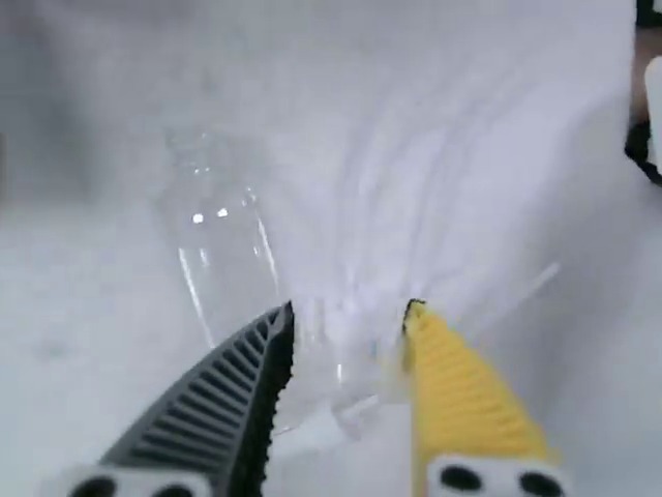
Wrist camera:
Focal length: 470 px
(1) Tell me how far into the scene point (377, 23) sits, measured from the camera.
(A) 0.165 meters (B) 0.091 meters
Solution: (A) 0.165 meters
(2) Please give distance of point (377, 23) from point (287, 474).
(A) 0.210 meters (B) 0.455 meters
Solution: (A) 0.210 meters
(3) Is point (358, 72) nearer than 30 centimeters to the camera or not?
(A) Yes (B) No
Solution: (A) Yes
